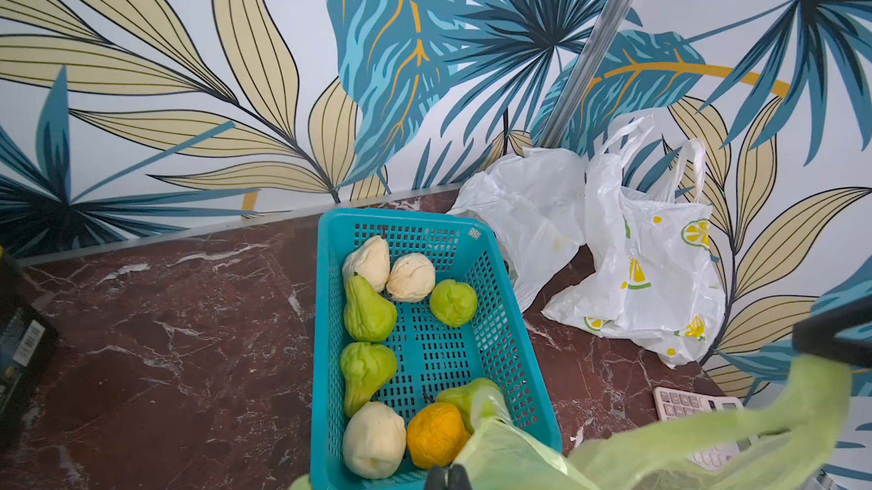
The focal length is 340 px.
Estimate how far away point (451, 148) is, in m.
0.72
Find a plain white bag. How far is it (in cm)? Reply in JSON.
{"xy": [525, 195], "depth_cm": 64.6}
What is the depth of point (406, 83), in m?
0.56
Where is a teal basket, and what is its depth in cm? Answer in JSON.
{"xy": [445, 356], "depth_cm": 51.3}
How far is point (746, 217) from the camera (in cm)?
57.8
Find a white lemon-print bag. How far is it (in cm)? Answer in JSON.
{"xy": [649, 298], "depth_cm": 55.2}
